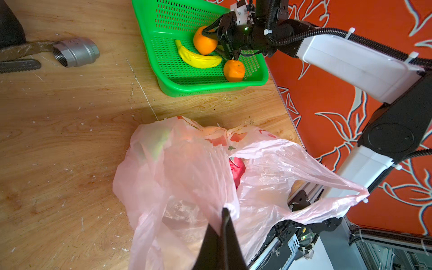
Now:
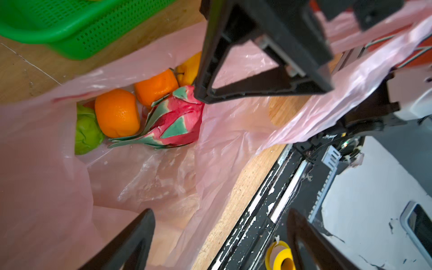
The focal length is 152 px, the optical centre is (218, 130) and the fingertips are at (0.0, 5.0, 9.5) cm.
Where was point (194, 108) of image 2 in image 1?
[236, 170]
